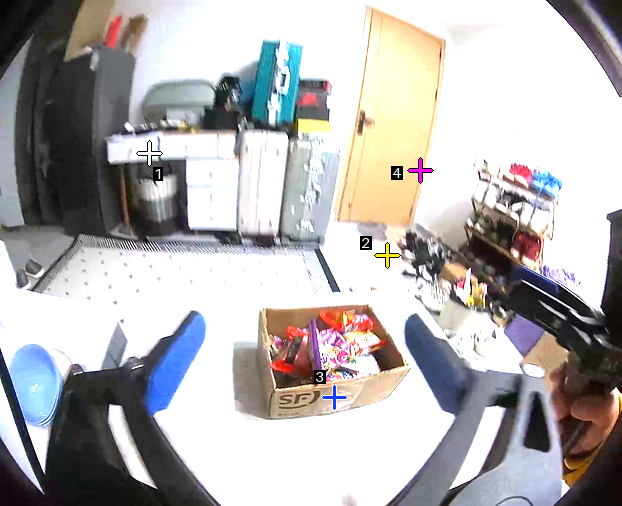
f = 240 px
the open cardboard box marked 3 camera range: 0.29 m
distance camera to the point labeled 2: 1.96 m
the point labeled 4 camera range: 2.40 m
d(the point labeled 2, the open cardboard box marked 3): 1.80 m
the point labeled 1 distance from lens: 1.15 m
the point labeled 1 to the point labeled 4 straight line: 2.61 m
